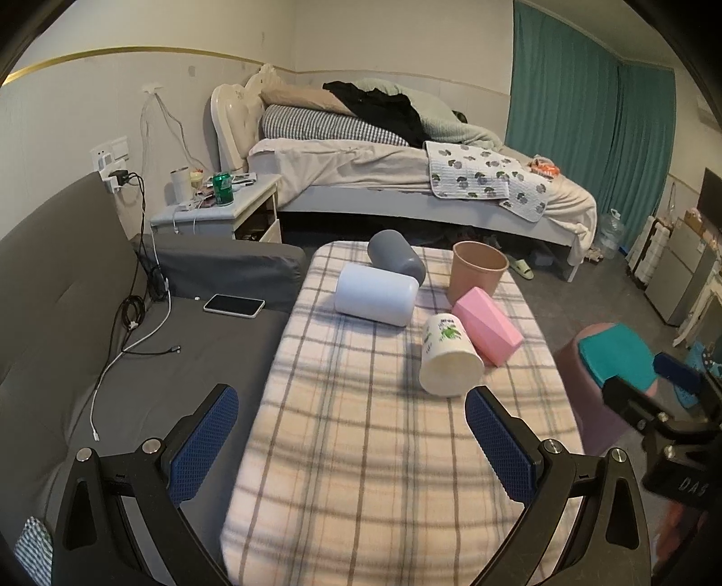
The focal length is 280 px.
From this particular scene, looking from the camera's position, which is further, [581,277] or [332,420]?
[581,277]

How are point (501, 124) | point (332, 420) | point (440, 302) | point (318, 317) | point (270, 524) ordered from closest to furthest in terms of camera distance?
1. point (270, 524)
2. point (332, 420)
3. point (318, 317)
4. point (440, 302)
5. point (501, 124)

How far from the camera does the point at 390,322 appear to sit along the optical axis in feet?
1.23

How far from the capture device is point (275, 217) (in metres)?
1.27

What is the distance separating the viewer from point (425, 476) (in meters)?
0.23

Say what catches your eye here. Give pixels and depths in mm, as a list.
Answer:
- plaid-covered bench [361,473]: 235 mm

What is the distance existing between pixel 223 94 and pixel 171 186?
0.54 meters

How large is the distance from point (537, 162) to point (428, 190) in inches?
35.92

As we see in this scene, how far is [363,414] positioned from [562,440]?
0.838 feet

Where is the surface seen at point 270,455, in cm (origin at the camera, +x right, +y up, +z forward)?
(-8.0, -14.7, 24.3)

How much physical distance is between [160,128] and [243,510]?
120.7 cm

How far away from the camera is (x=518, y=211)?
1.17 m

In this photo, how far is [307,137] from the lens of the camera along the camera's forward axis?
1243mm

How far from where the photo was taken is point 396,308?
0.35 meters

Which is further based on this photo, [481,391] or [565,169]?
[565,169]

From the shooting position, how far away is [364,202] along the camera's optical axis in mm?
1271

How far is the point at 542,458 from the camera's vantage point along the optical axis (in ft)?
0.19

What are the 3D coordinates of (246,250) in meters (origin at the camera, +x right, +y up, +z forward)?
(-0.270, 0.149, 0.672)
